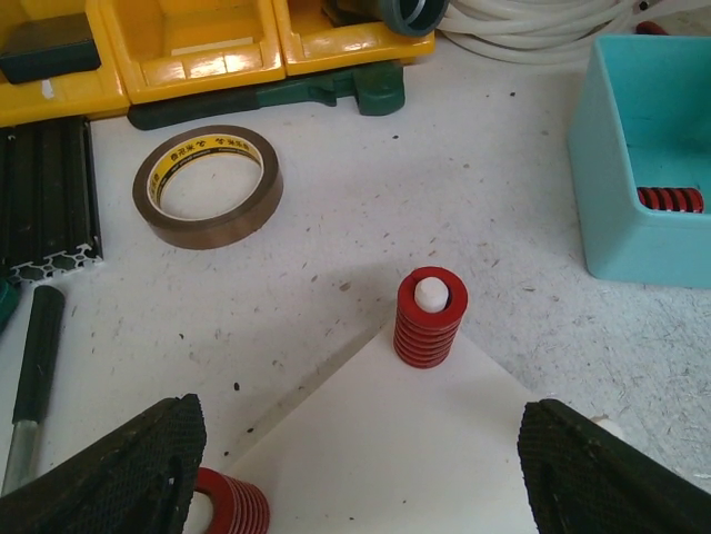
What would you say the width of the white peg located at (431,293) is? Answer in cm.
Around 1.4 centimeters across.
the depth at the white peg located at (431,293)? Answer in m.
About 0.179 meters.
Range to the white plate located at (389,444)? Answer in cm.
The white plate located at (389,444) sits about 21.1 centimeters away.
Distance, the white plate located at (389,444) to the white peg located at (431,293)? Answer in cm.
Close to 8.3 centimeters.
